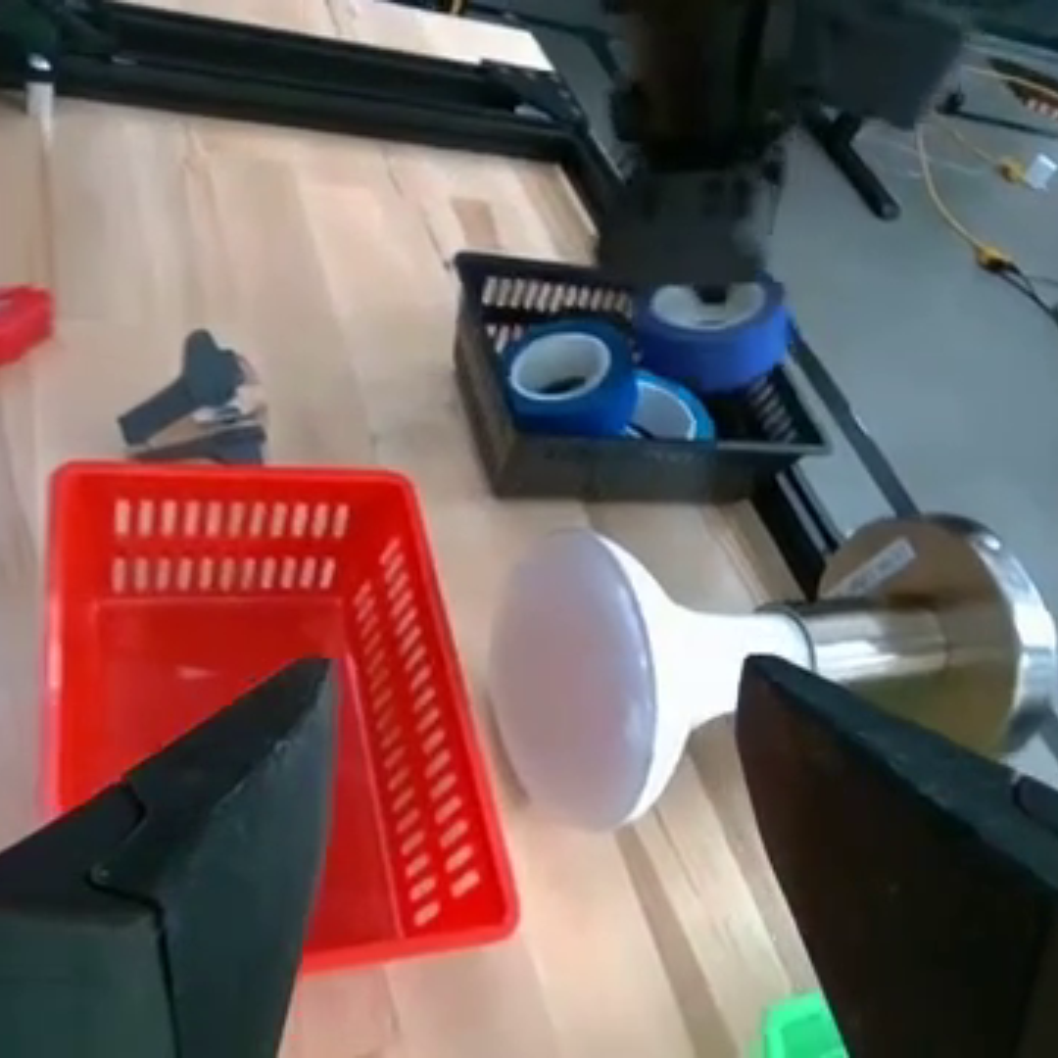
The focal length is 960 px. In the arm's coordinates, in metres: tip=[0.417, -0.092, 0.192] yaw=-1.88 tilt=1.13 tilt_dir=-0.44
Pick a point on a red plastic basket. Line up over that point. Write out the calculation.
Red plastic basket: at (230, 571)
Spot straight below the gripper: below the picture
Gap right in the picture ~ -0.045 m
Gap up in the picture ~ 0.151 m
Picture right, in the arm's axes = (cos(yaw), sin(yaw)) = (cos(-1.88), sin(-1.88)) = (-0.304, -0.953)
Picture up, in the arm's axes = (-sin(yaw), cos(yaw)) = (0.953, -0.304)
Move = gap right * picture right + gap up * picture up = -0.045 * (-0.304, -0.953) + 0.151 * (0.953, -0.304) = (0.158, -0.003) m
Target = tip + move = (0.417, -0.092) + (0.158, -0.003) = (0.575, -0.095) m
Distance to move = sqrt(0.158**2 + (-0.003)**2) = 0.158 m
Already lined up (within 0.02 m)? 0.158 >= 0.02, so no
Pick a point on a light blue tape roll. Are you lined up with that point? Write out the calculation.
Light blue tape roll: at (668, 412)
Spot straight below the gripper: below the picture
Gap right in the picture ~ 0.132 m
Gap up in the picture ~ 0.277 m
Picture right, in the arm's axes = (cos(yaw), sin(yaw)) = (cos(-1.88), sin(-1.88)) = (-0.304, -0.953)
Picture up, in the arm's axes = (-sin(yaw), cos(yaw)) = (0.953, -0.304)
Move = gap right * picture right + gap up * picture up = 0.132 * (-0.304, -0.953) + 0.277 * (0.953, -0.304) = (0.224, -0.210) m
Target = tip + move = (0.417, -0.092) + (0.224, -0.210) = (0.641, -0.302) m
Distance to move = sqrt(0.224**2 + (-0.210)**2) = 0.307 m
Lined up (within 0.02 m)? 0.307 >= 0.02, so no
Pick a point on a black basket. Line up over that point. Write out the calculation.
Black basket: at (518, 292)
Spot straight below the gripper: below the picture
Gap right in the picture ~ 0.056 m
Gap up in the picture ~ 0.324 m
Picture right, in the arm's axes = (cos(yaw), sin(yaw)) = (cos(-1.88), sin(-1.88)) = (-0.304, -0.953)
Picture up, in the arm's axes = (-sin(yaw), cos(yaw)) = (0.953, -0.304)
Move = gap right * picture right + gap up * picture up = 0.056 * (-0.304, -0.953) + 0.324 * (0.953, -0.304) = (0.292, -0.152) m
Target = tip + move = (0.417, -0.092) + (0.292, -0.152) = (0.709, -0.244) m
Distance to move = sqrt(0.292**2 + (-0.152)**2) = 0.329 m
Already lined up (within 0.02 m)? 0.329 >= 0.02, so no
